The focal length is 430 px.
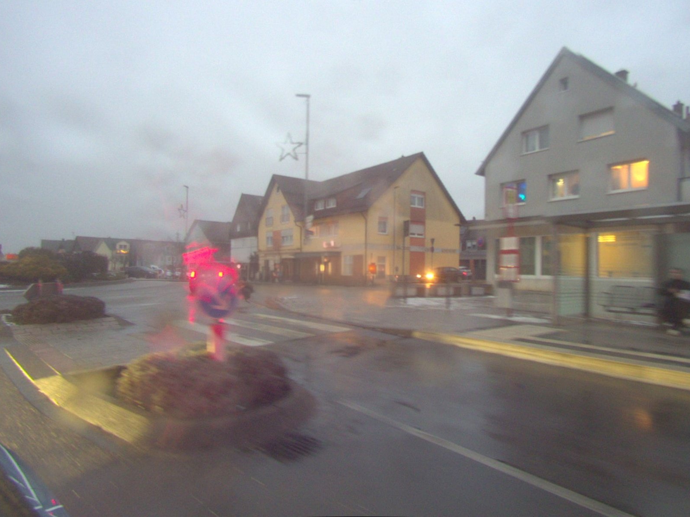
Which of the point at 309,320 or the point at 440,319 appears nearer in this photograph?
the point at 440,319

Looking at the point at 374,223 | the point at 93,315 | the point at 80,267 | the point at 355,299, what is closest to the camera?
the point at 93,315

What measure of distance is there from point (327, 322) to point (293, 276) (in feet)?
63.5

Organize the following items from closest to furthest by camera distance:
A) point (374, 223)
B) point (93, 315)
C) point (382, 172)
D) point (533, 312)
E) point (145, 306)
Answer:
point (93, 315) → point (533, 312) → point (145, 306) → point (374, 223) → point (382, 172)

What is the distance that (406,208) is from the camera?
4005 cm

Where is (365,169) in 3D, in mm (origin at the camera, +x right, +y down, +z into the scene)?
(2254, -9486, 47201)

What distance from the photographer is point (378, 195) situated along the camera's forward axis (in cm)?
3799

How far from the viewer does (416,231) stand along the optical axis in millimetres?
41018

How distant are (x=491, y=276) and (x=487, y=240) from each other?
3509 mm

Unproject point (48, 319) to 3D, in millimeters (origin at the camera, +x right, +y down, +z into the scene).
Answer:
(-6276, 1254, 9349)

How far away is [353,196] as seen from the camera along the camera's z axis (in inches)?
1637

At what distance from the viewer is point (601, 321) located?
913 cm

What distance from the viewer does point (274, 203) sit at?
5294 centimetres

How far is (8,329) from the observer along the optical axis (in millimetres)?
8627

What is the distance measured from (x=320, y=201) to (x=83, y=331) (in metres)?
37.0

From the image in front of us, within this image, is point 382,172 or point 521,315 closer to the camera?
point 521,315

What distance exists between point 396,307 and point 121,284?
15.8m

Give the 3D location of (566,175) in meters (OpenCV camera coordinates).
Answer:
(11.71, -4.26, 22.34)

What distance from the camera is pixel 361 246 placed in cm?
3689

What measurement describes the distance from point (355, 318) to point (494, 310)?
361 cm

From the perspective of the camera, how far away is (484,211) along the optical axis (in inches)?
1120

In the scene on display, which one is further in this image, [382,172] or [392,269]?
[382,172]

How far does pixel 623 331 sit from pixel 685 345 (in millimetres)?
1659
